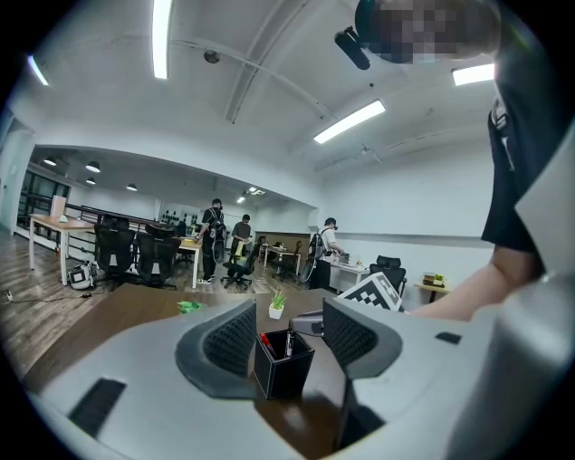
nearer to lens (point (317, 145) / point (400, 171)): point (400, 171)
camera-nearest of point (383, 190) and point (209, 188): point (383, 190)
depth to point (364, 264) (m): 2.69
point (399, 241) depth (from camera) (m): 2.16
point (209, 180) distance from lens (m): 4.59
